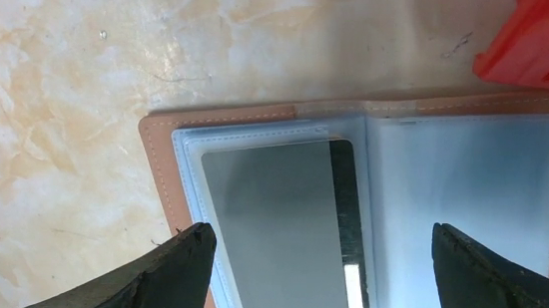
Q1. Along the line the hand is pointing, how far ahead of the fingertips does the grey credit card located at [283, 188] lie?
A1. ~2.3 cm

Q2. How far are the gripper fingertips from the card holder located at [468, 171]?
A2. ~6.0 cm

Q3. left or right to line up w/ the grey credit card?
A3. Left

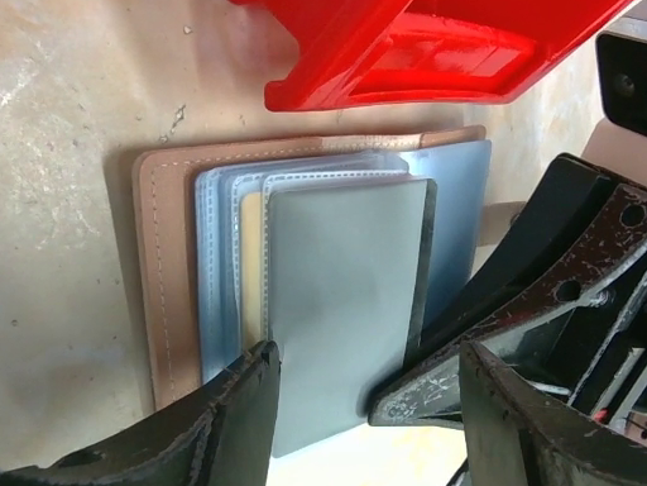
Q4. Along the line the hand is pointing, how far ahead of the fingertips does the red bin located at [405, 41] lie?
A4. ~3.9 cm

